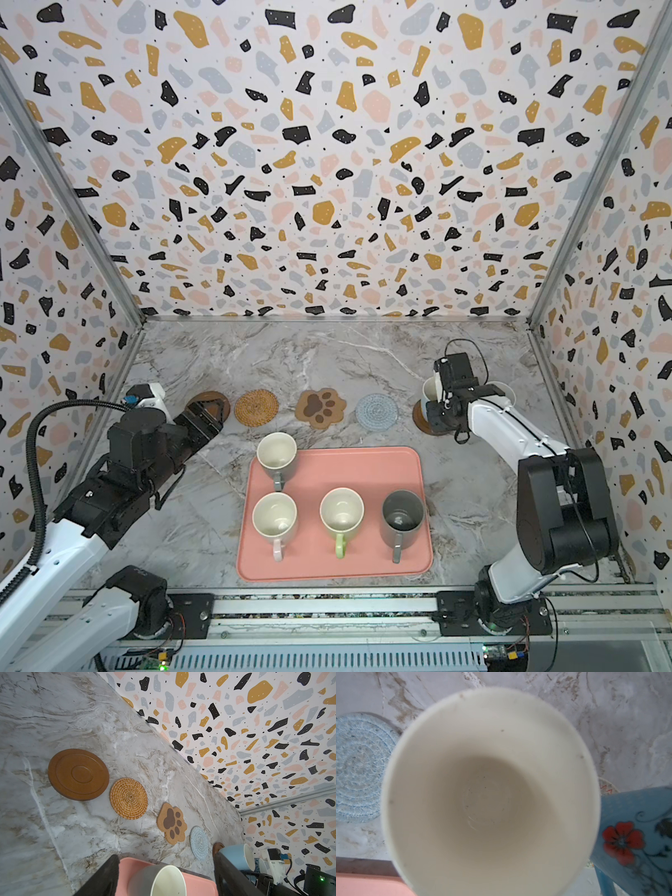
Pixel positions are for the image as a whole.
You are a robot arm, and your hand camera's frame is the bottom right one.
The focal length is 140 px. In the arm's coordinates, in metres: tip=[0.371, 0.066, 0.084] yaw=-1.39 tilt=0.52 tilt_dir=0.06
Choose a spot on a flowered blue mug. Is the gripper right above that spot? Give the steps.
Flowered blue mug: pixel (644, 844)
Spot straight below the gripper: (487, 844)
Gap right in the picture ≈ 0.083 m
Gap up in the picture ≈ 0.025 m
Picture right, in the arm's axes = (cos(yaw), sin(yaw)) = (cos(-1.39), sin(-1.39)) = (0.180, -0.984)
Picture up, in the arm's axes = (-sin(yaw), cos(yaw)) = (0.984, 0.180)
Move = gap right · picture right + gap up · picture up = 0.083 · (0.180, -0.984) + 0.025 · (0.984, 0.180) = (0.040, -0.077) m
New position = tip + move = (0.371, 0.066) + (0.040, -0.077) = (0.411, -0.011) m
Distance to move = √(0.040² + (-0.077)²) = 0.087 m
Lined up (within 0.02 m)? 0.087 ≥ 0.02, so no
